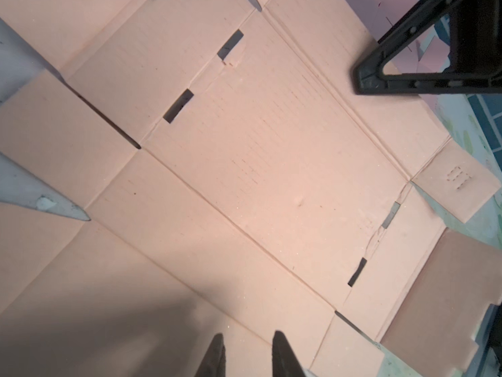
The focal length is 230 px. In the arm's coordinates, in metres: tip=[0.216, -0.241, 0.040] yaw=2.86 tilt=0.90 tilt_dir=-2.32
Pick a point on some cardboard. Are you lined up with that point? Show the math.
Cardboard: at (461, 282)
Going straight down, the gripper lands at: (218, 333)
Offset right in the picture ≈ 0.163 m
Offset up in the picture ≈ 0.023 m
Picture right, in the arm's axes = (cos(yaw), sin(yaw)) = (cos(2.86), sin(2.86)) = (-0.961, 0.278)
Picture up, in the arm's axes = (-sin(yaw), cos(yaw)) = (-0.278, -0.961)
Move = offset right × picture right + offset up × picture up = 0.163 × (-0.961, 0.278) + 0.023 × (-0.278, -0.961) = (-0.163, 0.023) m
New position = tip + move = (0.216, -0.241) + (-0.163, 0.023) = (0.053, -0.218) m
Length of the move = √((-0.163)² + 0.023²) = 0.165 m
Lined up (within 0.02 m)? 0.165 ≥ 0.02, so no
